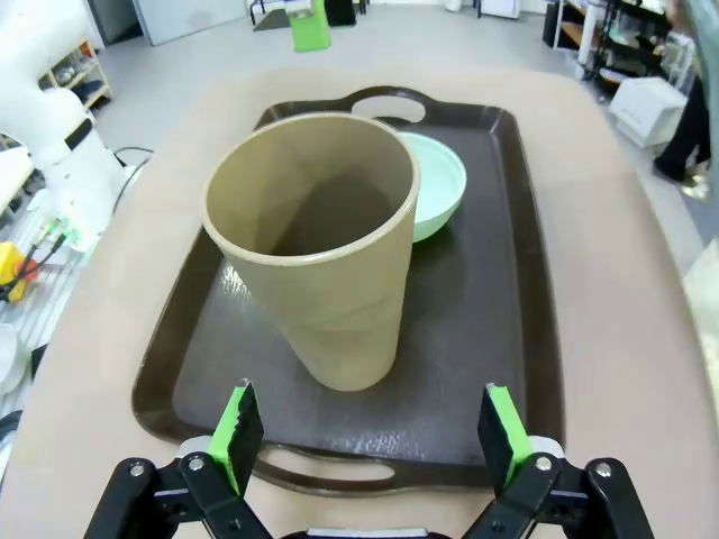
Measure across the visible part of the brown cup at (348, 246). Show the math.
True size ≈ 11.3 cm
Edges: (260, 129), (400, 315)
Apparent size = √((400 - 260)² + (315 - 129)²) = 233 px
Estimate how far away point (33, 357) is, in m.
0.45
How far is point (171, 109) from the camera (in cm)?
223.4
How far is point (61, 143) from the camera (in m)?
0.44
